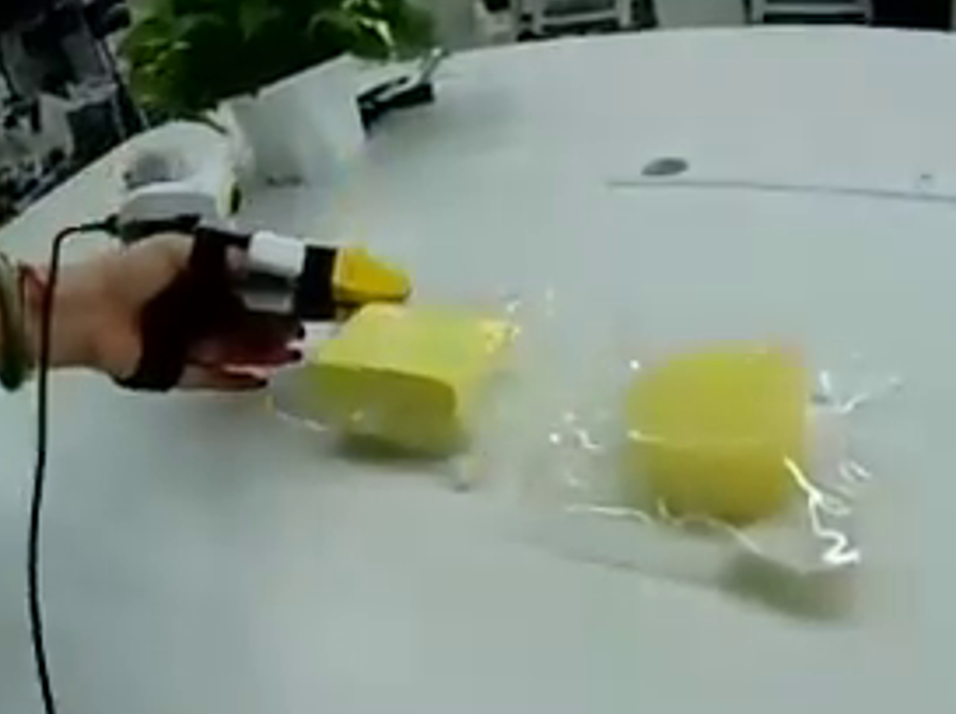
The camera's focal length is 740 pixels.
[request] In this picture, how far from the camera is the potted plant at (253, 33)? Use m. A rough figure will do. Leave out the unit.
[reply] 0.61
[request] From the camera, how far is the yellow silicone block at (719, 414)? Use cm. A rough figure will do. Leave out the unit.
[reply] 30
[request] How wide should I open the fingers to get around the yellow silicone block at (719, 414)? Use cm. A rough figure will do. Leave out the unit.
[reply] 7
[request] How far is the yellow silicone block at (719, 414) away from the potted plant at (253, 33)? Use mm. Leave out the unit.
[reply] 645
